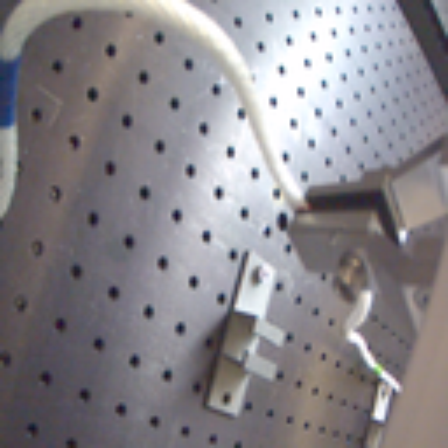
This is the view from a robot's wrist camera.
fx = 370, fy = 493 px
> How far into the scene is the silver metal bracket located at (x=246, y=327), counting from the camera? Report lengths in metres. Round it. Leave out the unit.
0.26
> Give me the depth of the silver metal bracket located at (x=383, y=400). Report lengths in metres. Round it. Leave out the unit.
0.39
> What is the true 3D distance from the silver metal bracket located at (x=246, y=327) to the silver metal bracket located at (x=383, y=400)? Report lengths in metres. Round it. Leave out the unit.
0.23
